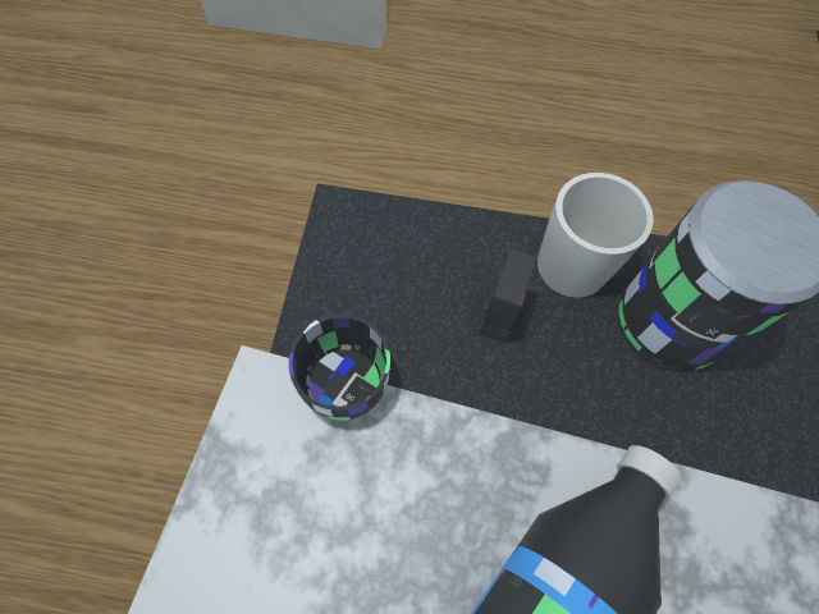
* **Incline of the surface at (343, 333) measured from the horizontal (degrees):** 84
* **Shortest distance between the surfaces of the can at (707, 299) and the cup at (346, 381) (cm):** 15.9
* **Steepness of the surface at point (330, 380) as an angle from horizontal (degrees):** 0
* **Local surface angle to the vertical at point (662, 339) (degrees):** 0
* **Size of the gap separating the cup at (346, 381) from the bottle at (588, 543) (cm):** 10.7
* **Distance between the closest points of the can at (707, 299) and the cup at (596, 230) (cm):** 0.9
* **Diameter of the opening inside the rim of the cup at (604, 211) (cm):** 5.1
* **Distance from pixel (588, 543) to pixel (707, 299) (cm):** 13.9
